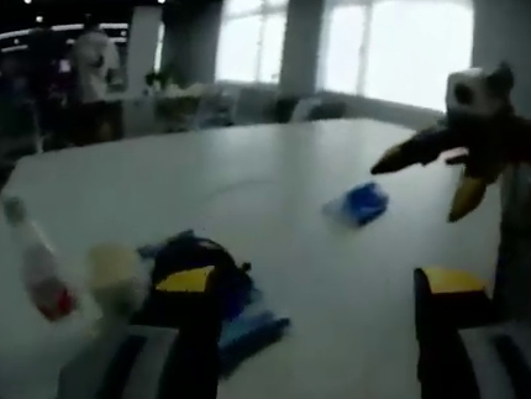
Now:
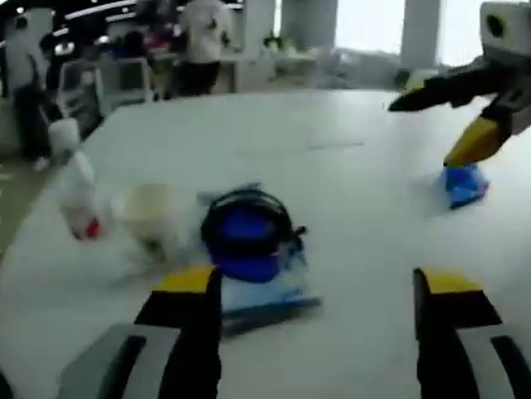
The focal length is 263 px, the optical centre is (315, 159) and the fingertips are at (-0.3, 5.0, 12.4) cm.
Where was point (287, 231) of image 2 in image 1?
[233, 270]
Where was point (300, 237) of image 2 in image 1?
[247, 273]
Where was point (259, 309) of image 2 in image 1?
[236, 342]
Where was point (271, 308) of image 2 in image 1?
[245, 338]
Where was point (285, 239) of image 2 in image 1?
[237, 277]
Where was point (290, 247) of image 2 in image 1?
[242, 284]
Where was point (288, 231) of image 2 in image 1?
[234, 270]
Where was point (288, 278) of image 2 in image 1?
[250, 311]
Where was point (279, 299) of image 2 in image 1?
[250, 328]
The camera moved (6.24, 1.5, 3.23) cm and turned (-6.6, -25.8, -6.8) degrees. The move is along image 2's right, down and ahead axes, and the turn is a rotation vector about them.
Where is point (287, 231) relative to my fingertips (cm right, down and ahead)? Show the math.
Match in image 1: (233, 270)
Lens distortion: too large to triangulate
Estimated depth ≈ 29.1 cm
Right of the camera ≈ -3.2 cm
Down from the camera ≈ 8.2 cm
From the fingertips = (right, down, depth) − fingertips = (-3.2, 8.2, 29.1) − (-0.3, 5.0, 12.4) = (-2.9, 3.2, 16.7) cm
Would the fingertips close on that exact spot? no
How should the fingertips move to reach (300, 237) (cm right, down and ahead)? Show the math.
Match in image 1: (247, 273)
Lens distortion: too large to triangulate
Estimated depth ≈ 30.5 cm
Right of the camera ≈ -1.7 cm
Down from the camera ≈ 9.4 cm
From the fingertips = (right, down, depth) − fingertips = (-1.7, 9.4, 30.5) − (-0.3, 5.0, 12.4) = (-1.4, 4.4, 18.1) cm
Would the fingertips close on that exact spot? no
